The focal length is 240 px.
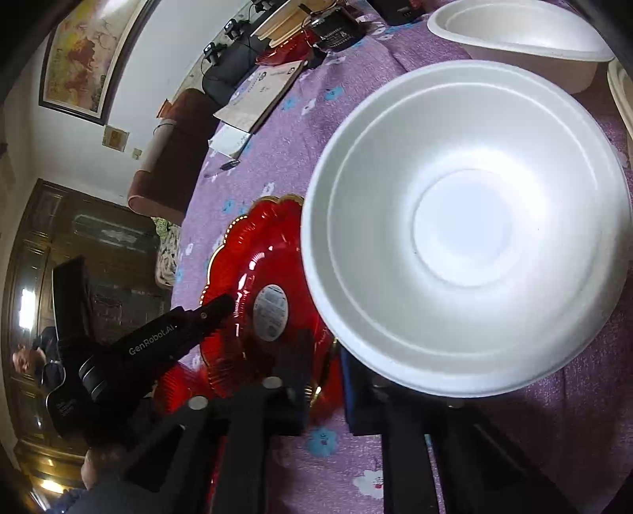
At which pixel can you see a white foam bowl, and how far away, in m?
(467, 225), 0.100 m

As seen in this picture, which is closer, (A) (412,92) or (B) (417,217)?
(A) (412,92)

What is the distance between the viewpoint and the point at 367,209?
0.117m

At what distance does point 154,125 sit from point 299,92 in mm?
2169

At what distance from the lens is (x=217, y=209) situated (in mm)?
303

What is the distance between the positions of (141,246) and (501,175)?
3478 mm

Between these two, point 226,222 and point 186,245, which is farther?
point 186,245

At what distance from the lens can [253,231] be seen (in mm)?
188

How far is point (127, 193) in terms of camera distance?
2235 mm

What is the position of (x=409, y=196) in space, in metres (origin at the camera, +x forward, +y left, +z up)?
(0.119, -0.045, 0.040)

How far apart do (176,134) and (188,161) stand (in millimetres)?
209

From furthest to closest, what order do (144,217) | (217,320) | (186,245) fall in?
(144,217) > (186,245) > (217,320)

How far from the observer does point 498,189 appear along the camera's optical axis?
3.51 inches

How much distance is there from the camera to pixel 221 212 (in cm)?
29.2

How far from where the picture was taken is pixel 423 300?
107 millimetres

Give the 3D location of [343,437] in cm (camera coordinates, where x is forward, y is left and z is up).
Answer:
(11.7, -1.2, -9.5)

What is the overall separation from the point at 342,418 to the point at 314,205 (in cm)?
11.6

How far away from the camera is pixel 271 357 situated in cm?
16.9
